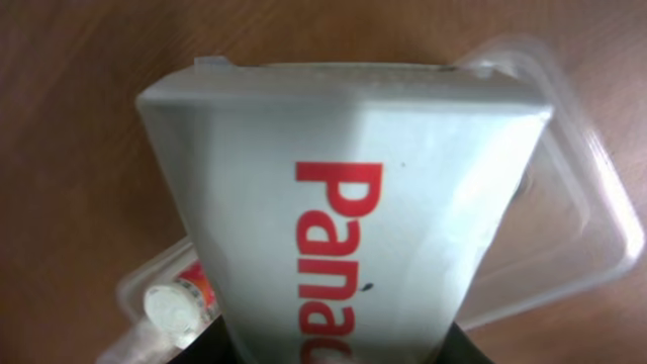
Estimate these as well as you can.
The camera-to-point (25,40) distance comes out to 323 millimetres.
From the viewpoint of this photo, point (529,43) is 228 millimetres away.
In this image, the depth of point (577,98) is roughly 231 millimetres.
